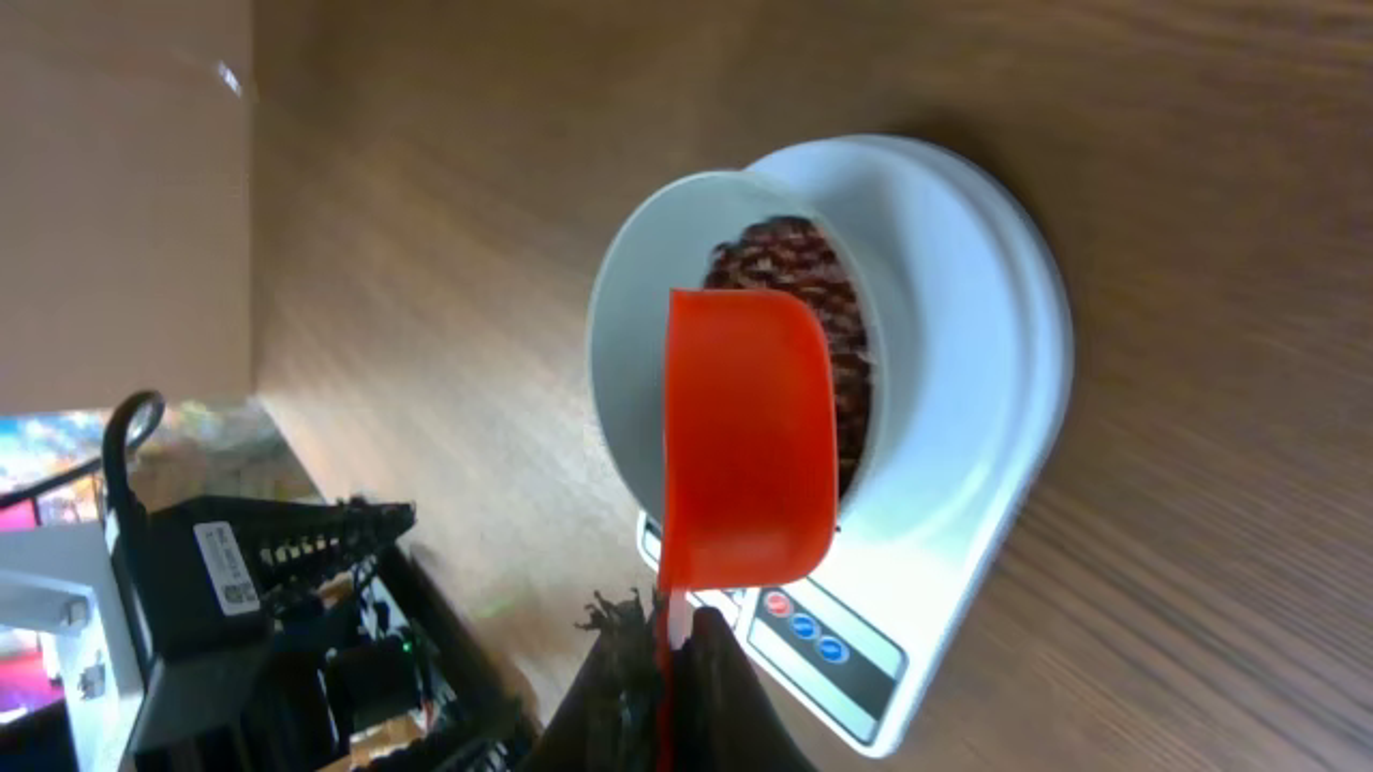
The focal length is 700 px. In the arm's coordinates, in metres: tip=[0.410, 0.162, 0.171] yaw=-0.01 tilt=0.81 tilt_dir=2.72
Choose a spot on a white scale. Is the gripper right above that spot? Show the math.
White scale: pixel (846, 633)
Going straight down, the gripper lands at: (1066, 443)
Error right in the image ~ -0.068 m
Error up in the image ~ -0.083 m
Image right, in the arm's axes = (cos(yaw), sin(yaw)) = (cos(-0.01), sin(-0.01)) = (1.000, -0.010)
Image up, in the arm's axes = (-sin(yaw), cos(yaw)) = (0.010, 1.000)
Move = error right * image right + error up * image up = -0.068 * (1.000, -0.010) + (-0.083) * (0.010, 1.000) = (-0.069, -0.082) m
Goal = tip + move = (0.410, 0.162) + (-0.069, -0.082) = (0.341, 0.080) m
Length of the move = sqrt((-0.069)**2 + (-0.082)**2) = 0.107 m
Lined up (within 0.02 m)? 0.107 >= 0.02, so no
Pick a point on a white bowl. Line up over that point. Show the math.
White bowl: pixel (698, 213)
Going straight down, the gripper lands at: (1066, 443)
Error right in the image ~ -0.100 m
Error up in the image ~ 0.073 m
Image right, in the arm's axes = (cos(yaw), sin(yaw)) = (cos(-0.01), sin(-0.01)) = (1.000, -0.010)
Image up, in the arm's axes = (-sin(yaw), cos(yaw)) = (0.010, 1.000)
Move = error right * image right + error up * image up = -0.100 * (1.000, -0.010) + 0.073 * (0.010, 1.000) = (-0.099, 0.074) m
Goal = tip + move = (0.410, 0.162) + (-0.099, 0.074) = (0.311, 0.236) m
Length of the move = sqrt((-0.099)**2 + 0.074**2) = 0.124 m
Lined up before the move (within 0.02 m)? 0.124 >= 0.02, so no
